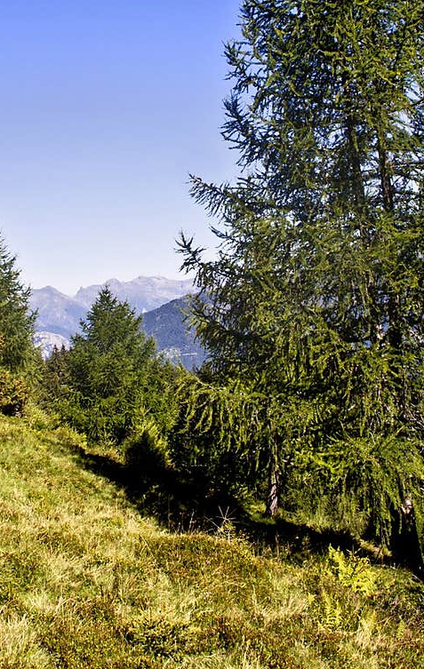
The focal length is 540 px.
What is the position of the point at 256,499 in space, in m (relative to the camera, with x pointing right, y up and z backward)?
(1.35, -5.08, -19.08)

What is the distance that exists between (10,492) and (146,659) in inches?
274

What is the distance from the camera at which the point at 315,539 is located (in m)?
13.4

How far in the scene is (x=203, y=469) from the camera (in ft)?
60.5

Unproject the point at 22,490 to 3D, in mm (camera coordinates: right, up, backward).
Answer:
(-3988, -3142, -11888)

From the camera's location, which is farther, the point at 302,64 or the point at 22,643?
the point at 302,64

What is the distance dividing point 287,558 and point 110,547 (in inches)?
144

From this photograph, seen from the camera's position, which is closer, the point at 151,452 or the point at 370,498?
the point at 370,498

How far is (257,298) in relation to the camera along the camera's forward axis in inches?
378

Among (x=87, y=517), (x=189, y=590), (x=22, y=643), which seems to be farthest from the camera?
(x=87, y=517)

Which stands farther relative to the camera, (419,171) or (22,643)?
(419,171)

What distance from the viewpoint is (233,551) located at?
9.59 m

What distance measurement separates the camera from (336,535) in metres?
14.3

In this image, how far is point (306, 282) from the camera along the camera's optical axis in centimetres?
931

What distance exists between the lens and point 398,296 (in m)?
9.01

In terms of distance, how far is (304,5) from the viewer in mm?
8554

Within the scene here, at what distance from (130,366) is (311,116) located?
1392 inches

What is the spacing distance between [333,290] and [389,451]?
252 cm

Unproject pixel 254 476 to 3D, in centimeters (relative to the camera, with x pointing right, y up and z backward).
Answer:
(84, -281, -1224)

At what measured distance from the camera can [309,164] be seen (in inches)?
360

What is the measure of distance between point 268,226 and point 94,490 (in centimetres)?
874

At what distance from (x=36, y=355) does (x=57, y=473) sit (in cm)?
2349

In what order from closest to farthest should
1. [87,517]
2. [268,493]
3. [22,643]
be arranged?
1. [22,643]
2. [87,517]
3. [268,493]
